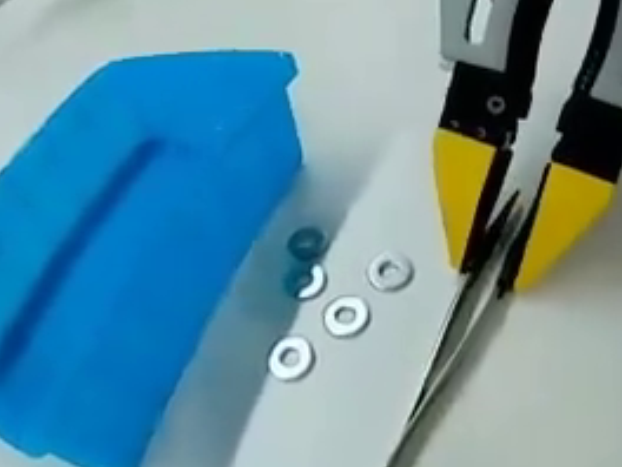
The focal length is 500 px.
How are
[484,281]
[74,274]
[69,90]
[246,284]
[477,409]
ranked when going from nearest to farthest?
[477,409]
[484,281]
[246,284]
[74,274]
[69,90]

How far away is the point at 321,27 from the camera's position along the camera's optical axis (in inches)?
12.48

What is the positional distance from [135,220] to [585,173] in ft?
0.618

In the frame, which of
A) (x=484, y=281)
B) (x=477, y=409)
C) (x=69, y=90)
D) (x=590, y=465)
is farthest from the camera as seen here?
(x=69, y=90)

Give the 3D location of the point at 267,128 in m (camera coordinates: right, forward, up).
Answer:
(-0.017, 0.186, 0.040)

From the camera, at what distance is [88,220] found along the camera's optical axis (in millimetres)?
230

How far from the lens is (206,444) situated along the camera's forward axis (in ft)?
0.486

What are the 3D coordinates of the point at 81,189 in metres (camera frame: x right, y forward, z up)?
(-0.116, 0.231, 0.024)

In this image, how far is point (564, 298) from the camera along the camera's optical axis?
0.150m

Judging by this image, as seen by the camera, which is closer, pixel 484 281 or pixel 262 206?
pixel 484 281

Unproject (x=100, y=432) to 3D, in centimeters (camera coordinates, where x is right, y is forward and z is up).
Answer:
(-6.5, 12.9, -5.5)

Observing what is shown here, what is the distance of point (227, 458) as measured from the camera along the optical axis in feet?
0.471

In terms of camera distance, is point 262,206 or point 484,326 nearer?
point 484,326

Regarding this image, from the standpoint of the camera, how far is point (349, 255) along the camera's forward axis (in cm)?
18.3

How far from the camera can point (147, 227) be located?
219mm

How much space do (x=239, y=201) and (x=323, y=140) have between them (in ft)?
0.224

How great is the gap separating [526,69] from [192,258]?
0.124 m

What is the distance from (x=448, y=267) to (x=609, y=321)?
0.194 feet

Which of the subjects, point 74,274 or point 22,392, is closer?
point 22,392

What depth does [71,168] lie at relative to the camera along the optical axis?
0.737 ft

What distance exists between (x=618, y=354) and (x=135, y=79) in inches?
9.57

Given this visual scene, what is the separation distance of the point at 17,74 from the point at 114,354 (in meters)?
0.464

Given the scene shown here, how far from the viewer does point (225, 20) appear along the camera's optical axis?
36.7 centimetres
